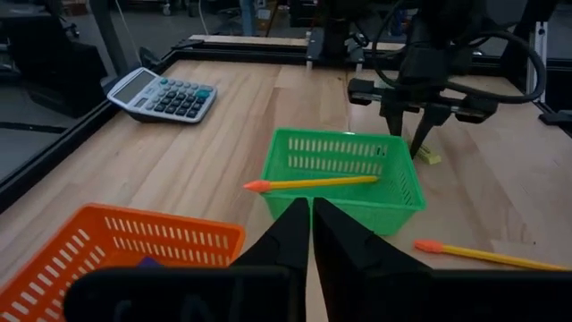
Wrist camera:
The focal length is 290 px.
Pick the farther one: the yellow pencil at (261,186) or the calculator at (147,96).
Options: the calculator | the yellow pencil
the calculator
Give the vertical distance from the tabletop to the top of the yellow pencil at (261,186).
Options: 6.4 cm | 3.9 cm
6.4 cm
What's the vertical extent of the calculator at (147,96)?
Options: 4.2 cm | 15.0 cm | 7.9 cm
4.2 cm
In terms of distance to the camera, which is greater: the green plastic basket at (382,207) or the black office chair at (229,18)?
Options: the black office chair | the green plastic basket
the black office chair
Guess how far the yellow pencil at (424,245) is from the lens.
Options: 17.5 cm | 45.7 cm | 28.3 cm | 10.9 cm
28.3 cm
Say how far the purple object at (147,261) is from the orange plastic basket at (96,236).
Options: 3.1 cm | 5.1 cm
5.1 cm
